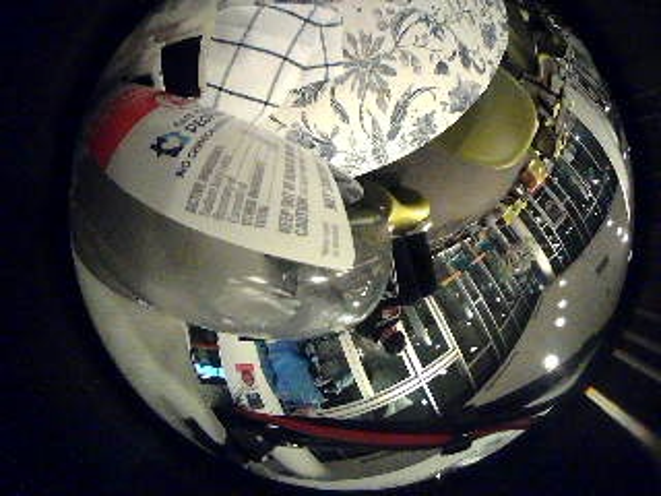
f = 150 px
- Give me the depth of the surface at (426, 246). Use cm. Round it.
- 133cm.
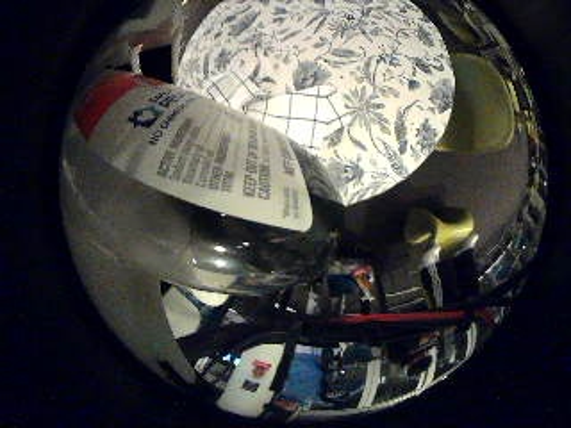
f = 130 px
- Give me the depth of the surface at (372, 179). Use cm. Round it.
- 30cm.
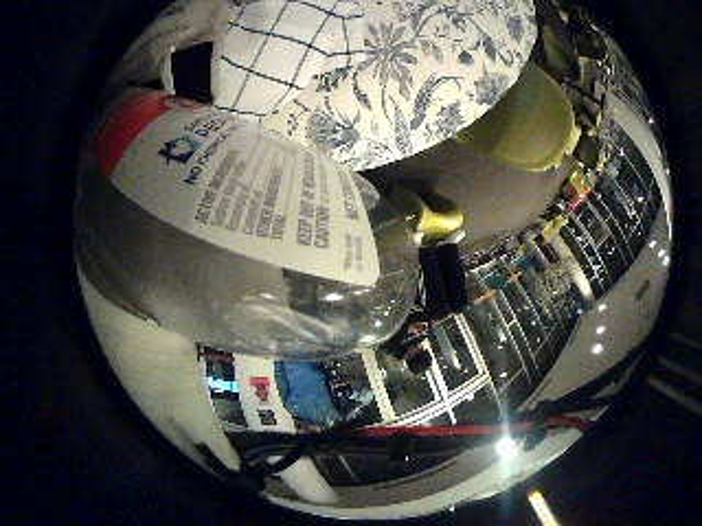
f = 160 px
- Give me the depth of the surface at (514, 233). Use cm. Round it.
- 311cm.
